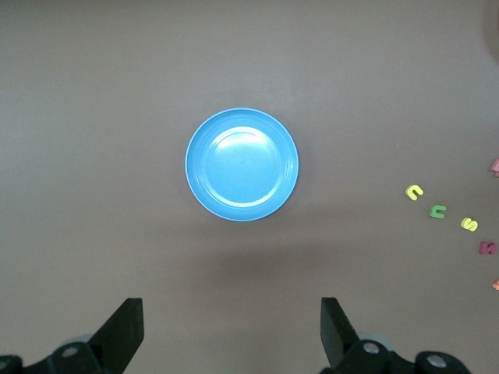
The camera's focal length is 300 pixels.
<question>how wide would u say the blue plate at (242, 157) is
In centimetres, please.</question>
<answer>~19.6cm.</answer>
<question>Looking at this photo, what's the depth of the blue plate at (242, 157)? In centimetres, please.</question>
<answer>~54.1cm.</answer>
